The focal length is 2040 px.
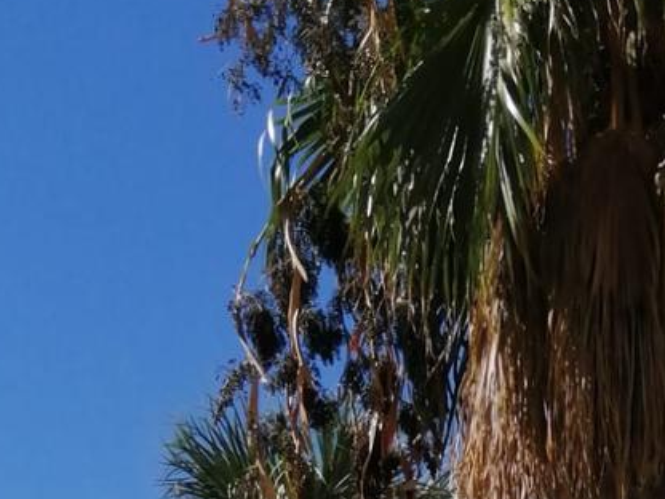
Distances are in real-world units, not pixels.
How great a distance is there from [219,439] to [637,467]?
690 cm

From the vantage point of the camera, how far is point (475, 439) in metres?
8.25

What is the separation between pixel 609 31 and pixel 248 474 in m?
5.78

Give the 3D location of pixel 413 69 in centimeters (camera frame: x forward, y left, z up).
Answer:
(855, -34, 75)

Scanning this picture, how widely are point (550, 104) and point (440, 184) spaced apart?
572 mm

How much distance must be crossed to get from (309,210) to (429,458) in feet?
4.17

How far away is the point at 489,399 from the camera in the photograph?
26.9ft

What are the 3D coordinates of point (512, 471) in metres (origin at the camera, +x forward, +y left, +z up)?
(8.12, -0.72, -0.88)

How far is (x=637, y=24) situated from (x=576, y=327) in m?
1.33

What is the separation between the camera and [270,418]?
37.3ft

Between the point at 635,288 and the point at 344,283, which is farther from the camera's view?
the point at 344,283

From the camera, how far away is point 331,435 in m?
13.4

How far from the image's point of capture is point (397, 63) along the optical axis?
29.3ft

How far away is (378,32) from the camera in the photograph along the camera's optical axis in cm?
896

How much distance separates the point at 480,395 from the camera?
8250 mm

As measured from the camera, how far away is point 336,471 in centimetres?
1399

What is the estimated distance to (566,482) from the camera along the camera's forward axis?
26.2 ft

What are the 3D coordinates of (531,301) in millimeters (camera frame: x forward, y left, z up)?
(8199, -801, -210)

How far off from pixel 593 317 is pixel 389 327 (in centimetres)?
141
